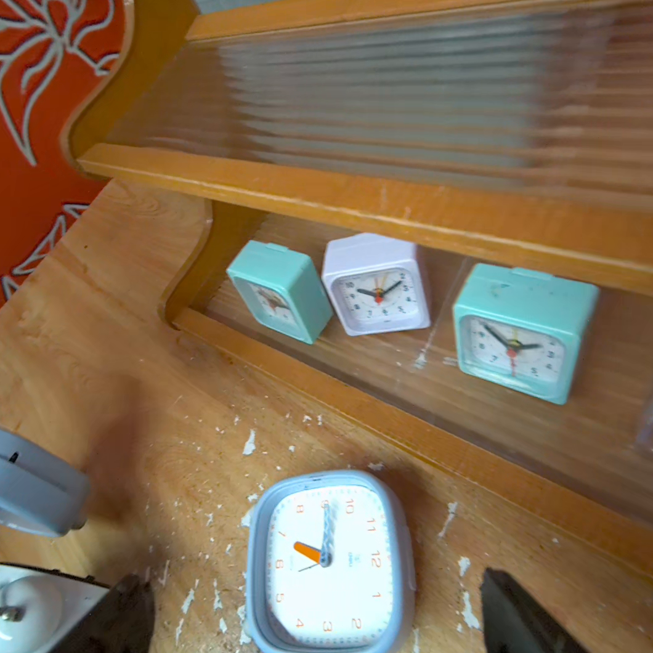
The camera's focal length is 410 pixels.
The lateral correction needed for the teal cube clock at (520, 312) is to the right.
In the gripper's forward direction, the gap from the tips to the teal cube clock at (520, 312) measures 12.9 centimetres.
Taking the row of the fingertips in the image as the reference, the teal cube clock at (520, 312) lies above it.
